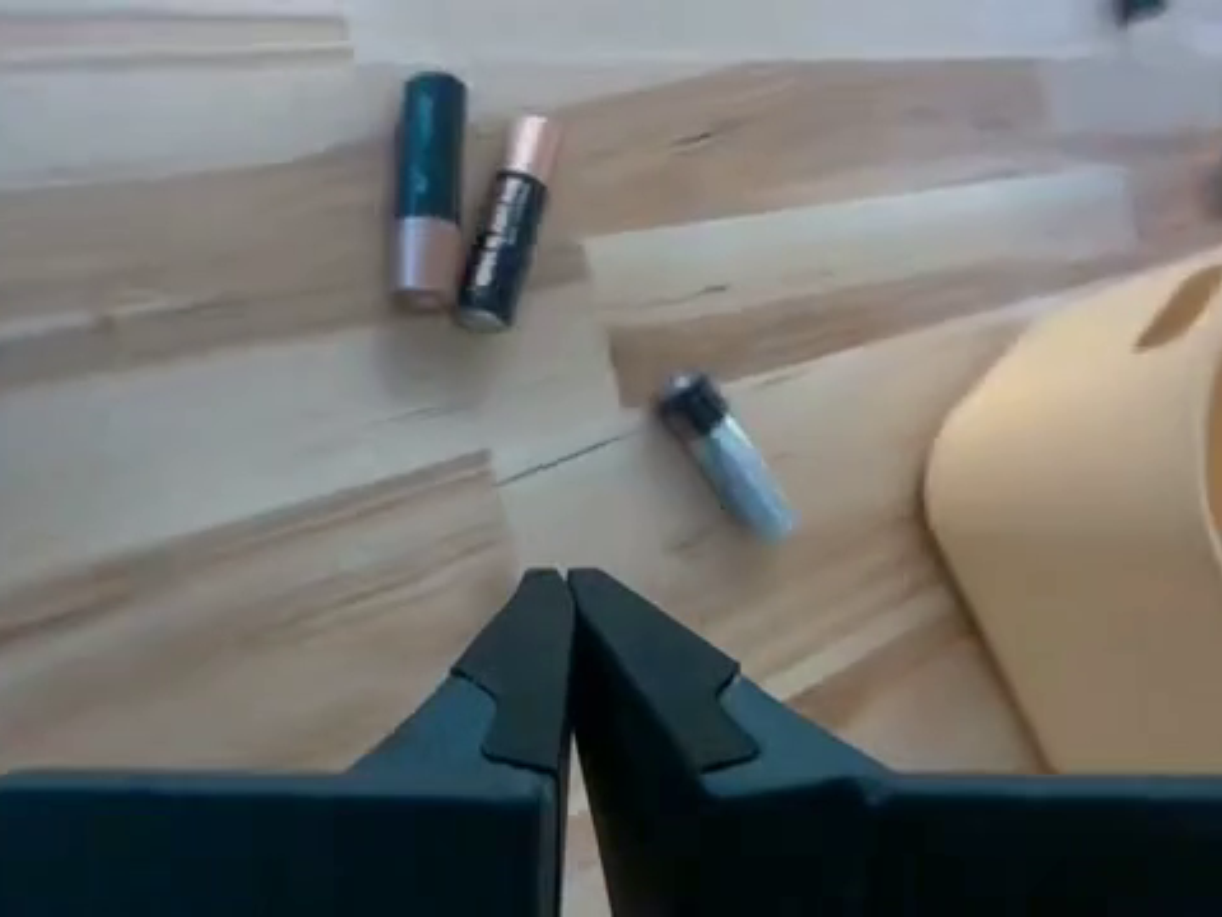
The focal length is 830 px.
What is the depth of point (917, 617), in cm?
25.5
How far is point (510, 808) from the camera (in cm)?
3.4
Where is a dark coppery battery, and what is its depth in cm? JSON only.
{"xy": [515, 202], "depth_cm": 18.2}
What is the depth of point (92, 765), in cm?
14.6
